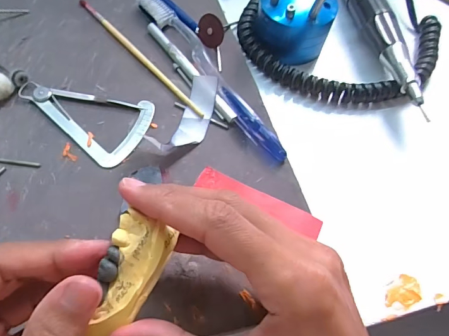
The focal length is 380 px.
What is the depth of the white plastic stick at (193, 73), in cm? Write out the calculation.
Edge pixels: (148, 23), (233, 121)
True span ~ 10.0 cm
Span in pixels = sqrt((233 - 148)**2 + (121 - 23)**2) = 130 px
Distance = focal length * true span / span in pixels = 380 * 10.0 / 130 = 29.2 cm
